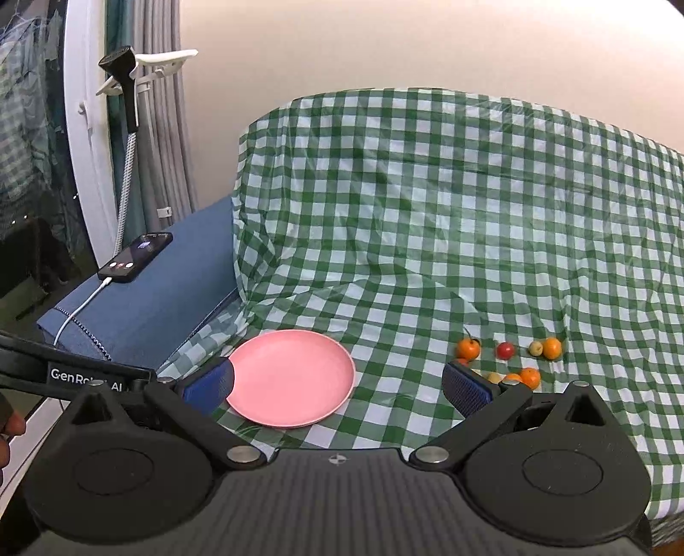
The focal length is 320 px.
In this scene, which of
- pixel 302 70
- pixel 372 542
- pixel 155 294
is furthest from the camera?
pixel 302 70

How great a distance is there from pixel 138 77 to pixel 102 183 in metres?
0.465

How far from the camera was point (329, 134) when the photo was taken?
741mm

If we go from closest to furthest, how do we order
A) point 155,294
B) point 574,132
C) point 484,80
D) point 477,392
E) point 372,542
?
1. point 372,542
2. point 477,392
3. point 155,294
4. point 574,132
5. point 484,80

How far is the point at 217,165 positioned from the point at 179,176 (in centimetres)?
15.1

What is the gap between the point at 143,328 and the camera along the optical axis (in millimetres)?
393

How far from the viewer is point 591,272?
0.569m

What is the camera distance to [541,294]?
589 millimetres

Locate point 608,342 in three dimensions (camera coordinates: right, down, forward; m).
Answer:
(0.548, 0.116, 0.471)

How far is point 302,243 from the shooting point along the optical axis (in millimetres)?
768

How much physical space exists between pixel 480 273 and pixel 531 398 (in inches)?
24.97

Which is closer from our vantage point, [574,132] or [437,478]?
[437,478]

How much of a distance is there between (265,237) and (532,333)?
606 millimetres

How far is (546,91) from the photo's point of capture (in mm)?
621

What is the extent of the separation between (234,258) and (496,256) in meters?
0.567

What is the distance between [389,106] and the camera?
695 millimetres

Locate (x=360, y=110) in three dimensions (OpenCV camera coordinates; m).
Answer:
(0.051, -0.439, 0.713)

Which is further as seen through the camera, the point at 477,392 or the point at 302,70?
the point at 302,70

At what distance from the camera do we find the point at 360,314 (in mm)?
612

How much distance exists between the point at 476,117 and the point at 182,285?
73.8 cm

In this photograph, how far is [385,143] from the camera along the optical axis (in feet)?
2.346

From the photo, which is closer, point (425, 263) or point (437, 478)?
point (437, 478)

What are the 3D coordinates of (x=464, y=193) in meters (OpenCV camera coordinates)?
(0.296, -0.219, 0.697)
